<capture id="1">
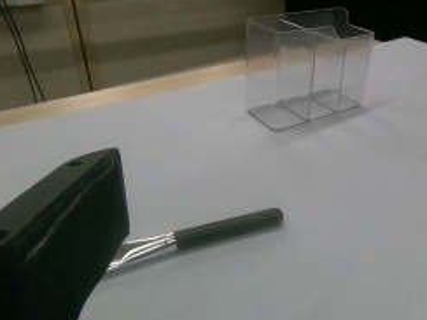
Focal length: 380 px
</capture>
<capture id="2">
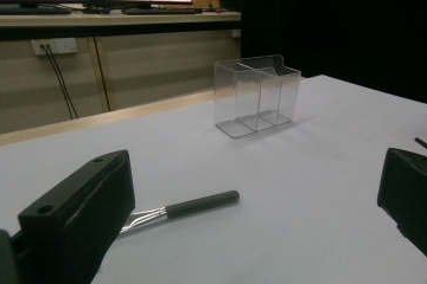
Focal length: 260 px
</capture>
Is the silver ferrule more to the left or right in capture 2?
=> left
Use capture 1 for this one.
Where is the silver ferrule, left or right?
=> left
